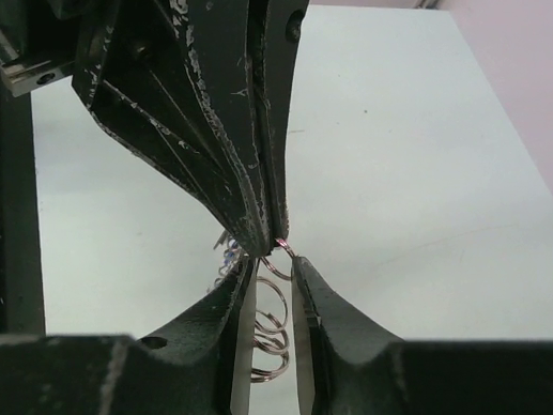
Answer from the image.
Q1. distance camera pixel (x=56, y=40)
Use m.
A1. 0.135 m

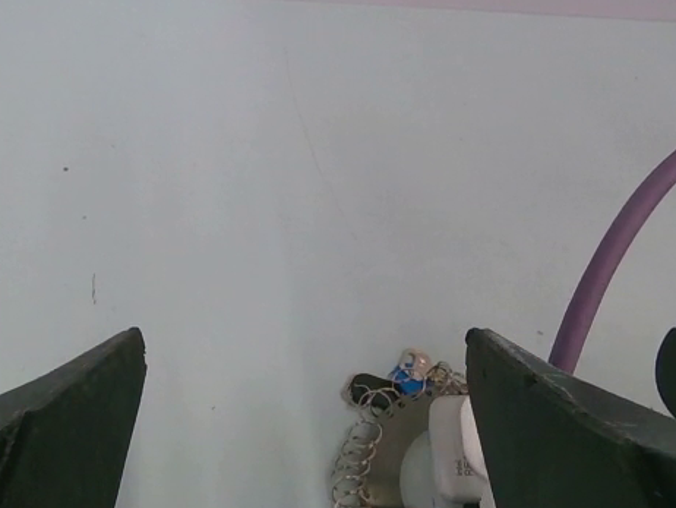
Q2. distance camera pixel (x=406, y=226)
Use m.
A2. 0.490 m

